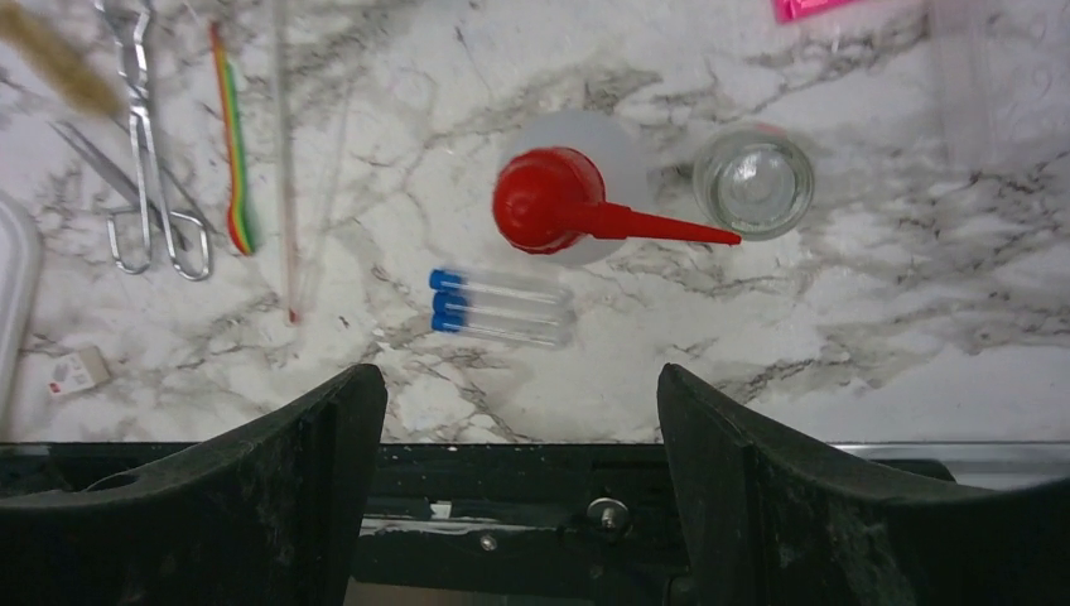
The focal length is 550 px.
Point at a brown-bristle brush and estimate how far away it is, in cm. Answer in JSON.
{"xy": [49, 56], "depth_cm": 35.5}
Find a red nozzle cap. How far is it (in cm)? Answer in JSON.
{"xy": [552, 207], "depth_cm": 16.0}
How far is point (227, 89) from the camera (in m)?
0.341
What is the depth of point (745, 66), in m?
0.263
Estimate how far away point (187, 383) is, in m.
0.429
